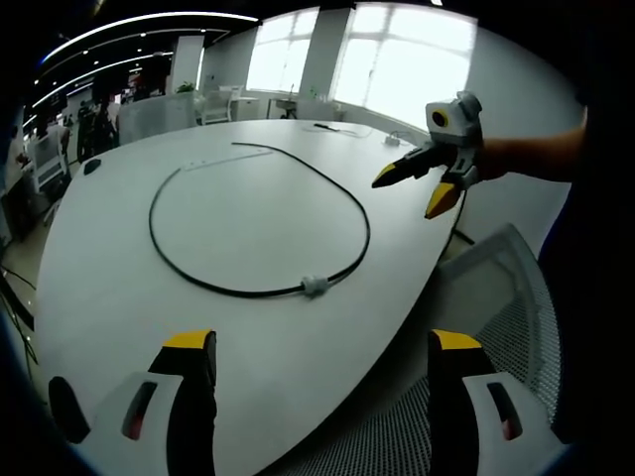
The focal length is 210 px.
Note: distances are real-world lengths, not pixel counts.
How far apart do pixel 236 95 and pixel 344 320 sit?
12.717 ft

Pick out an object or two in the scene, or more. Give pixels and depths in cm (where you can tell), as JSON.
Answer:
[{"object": "gland", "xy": [315, 286], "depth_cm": 25.3}, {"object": "mesh chair", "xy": [476, 328]}]

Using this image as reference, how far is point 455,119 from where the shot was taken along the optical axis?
195mm

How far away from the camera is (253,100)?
9.603 feet

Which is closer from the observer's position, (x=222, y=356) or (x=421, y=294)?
(x=222, y=356)

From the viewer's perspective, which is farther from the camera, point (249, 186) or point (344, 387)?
point (249, 186)

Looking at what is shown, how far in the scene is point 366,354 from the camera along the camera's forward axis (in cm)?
20.9

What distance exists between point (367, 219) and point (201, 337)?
1.260 ft

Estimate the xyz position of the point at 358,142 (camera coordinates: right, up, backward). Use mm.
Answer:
(214, 555, -1080)

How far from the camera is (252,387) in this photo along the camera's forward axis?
0.157m

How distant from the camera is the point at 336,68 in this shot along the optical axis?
93.47 inches

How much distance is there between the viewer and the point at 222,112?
9.013 ft

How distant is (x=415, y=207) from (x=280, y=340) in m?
0.500

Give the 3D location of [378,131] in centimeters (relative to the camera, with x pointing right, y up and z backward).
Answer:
(58.1, 110.0, -185.5)

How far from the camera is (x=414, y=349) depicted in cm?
22.5

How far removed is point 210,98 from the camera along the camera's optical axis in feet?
8.147

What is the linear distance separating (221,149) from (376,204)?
0.532m

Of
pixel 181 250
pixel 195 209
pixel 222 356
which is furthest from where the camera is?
pixel 195 209
